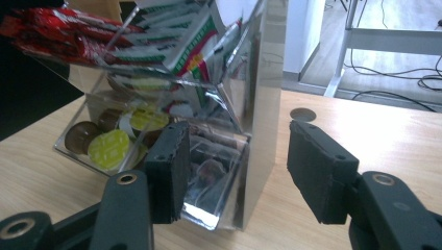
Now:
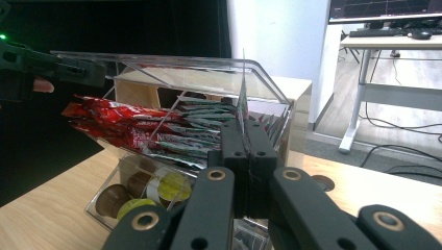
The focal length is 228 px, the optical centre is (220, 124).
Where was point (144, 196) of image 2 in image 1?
[116, 130]
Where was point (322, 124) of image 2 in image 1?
[308, 74]
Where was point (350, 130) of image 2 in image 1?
[335, 79]
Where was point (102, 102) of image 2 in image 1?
[43, 10]
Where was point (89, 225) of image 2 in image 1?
[65, 168]
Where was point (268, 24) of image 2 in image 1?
out of view
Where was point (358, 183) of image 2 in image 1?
[338, 113]
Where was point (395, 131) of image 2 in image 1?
[378, 78]
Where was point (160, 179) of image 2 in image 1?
[131, 113]
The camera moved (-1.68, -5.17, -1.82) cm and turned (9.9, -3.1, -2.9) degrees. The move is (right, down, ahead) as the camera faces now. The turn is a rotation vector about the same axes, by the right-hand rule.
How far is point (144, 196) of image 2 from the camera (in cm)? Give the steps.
Same point in image 1: (116, 130)
Lens distortion: small
Without the rotation = (116, 130) rotated by (-9.9, 3.1, 2.9) degrees = (128, 164)
Disparity in y = 164 − 196 = -32 px
Pixels from centre = 164 − 124 = 40 px
Depth = (focal length × move down − pixels from centre × move ahead) / disparity = (228 × (-5.17) − 40 × (-1.82)) / (-32) = (-1178.76 − (-72.8)) / (-32) = -1105.96 / (-32) = 34.6 cm
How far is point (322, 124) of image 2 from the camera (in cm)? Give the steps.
Same point in image 1: (308, 74)
Lens distortion: small
Without the rotation = (308, 74) rotated by (-9.9, 3.1, 2.9) degrees = (322, 118)
Disparity in y = 118 − 124 = -6 px, too small to triangulate
Depth by eye ≈ 195.2 cm
